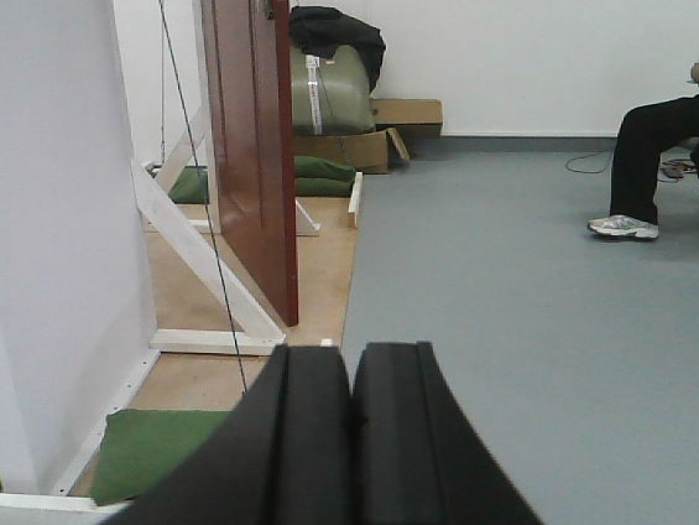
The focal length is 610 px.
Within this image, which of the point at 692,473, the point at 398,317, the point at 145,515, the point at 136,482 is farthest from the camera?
the point at 398,317

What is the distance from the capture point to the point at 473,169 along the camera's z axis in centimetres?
362.1

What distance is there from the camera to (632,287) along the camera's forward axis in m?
2.202

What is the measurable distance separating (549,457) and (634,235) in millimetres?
1508

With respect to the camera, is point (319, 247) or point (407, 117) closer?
point (319, 247)

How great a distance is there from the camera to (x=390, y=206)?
9.934 feet

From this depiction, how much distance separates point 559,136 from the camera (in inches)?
155.15

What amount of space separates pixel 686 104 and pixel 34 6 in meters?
2.450

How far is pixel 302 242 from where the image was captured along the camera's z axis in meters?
2.569

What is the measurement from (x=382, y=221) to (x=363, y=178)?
0.706m

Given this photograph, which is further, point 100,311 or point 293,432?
point 100,311

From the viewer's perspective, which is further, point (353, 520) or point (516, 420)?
point (516, 420)

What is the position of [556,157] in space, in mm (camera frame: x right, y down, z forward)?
(1307, -663, 3856)

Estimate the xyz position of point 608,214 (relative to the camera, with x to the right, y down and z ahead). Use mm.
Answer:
(1222, -226, 2898)

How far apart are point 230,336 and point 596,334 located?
1115 millimetres

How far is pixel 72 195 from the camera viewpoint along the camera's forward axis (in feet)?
4.310

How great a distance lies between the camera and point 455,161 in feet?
12.486

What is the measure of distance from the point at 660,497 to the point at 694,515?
0.069 m

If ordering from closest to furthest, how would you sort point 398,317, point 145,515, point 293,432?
point 145,515 → point 293,432 → point 398,317

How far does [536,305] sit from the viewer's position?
208.7 cm

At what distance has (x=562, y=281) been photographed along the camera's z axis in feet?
7.375

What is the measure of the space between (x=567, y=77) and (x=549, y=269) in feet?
6.370

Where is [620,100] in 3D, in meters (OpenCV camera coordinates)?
(1.699, -1.014, 3.815)
